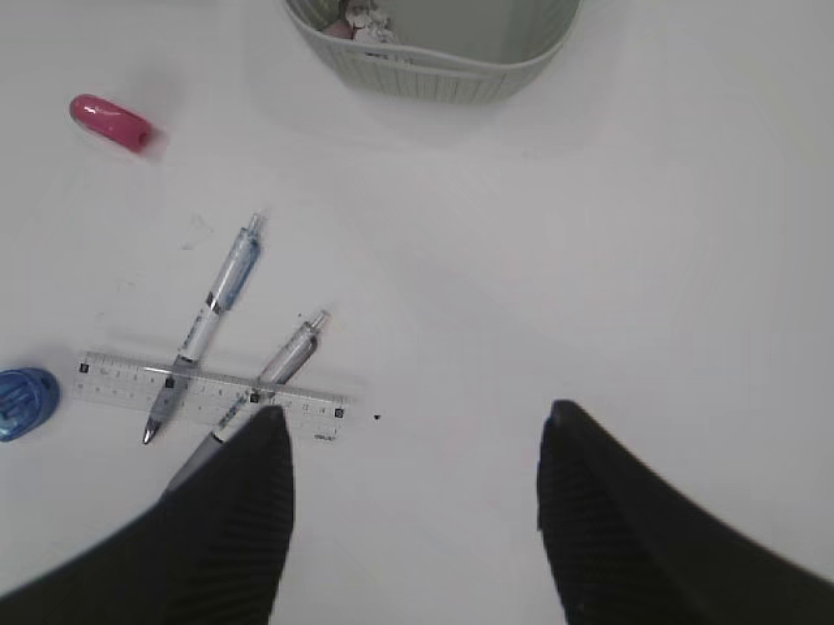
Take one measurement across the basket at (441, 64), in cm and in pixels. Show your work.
Actual size ≈ 12.1 cm
Opposite edges: (317, 52), (555, 52)
Size in the image = 555 - 317 = 238 px
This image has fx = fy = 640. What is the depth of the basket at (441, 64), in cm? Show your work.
Distance = focal length · actual size / size in the image = 640 · 12.1 / 238 = 32.5 cm
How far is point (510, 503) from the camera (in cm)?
38.4
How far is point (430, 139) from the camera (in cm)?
39.6
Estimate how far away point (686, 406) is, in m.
0.387
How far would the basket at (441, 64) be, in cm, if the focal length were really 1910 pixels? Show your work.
Distance = focal length · actual size / size in the image = 1910 · 12.1 / 238 = 97.1 cm
